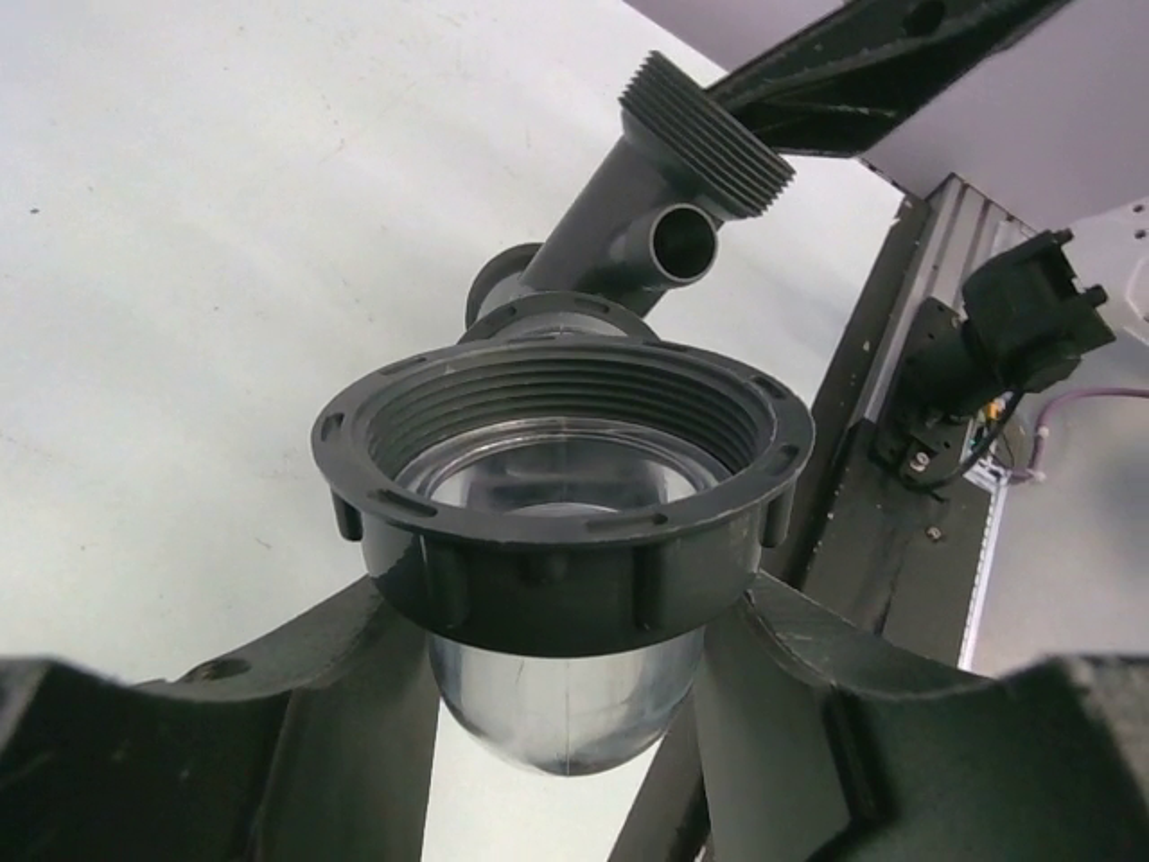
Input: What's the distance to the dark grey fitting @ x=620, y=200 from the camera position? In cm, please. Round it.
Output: From where the picture was taken, the dark grey fitting @ x=620, y=200 is about 22cm away.
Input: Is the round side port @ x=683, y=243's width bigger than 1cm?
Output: yes
